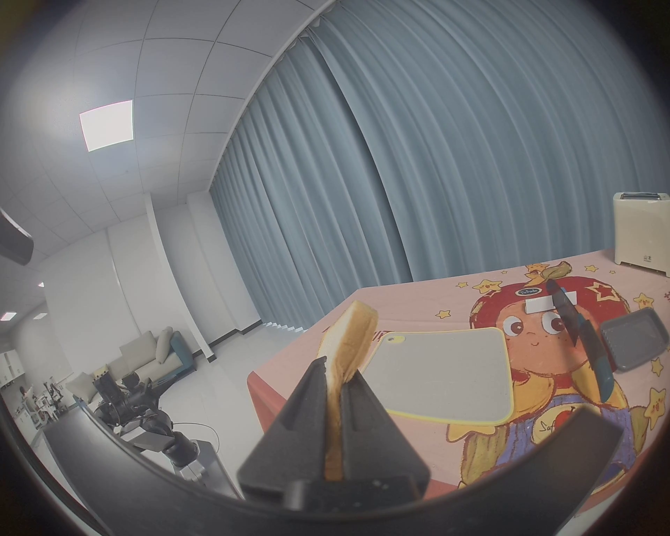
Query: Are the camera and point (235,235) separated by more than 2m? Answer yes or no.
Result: yes
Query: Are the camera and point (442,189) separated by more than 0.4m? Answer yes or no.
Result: yes
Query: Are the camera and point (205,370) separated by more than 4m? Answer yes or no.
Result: no
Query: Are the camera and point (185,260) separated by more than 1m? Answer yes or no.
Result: yes
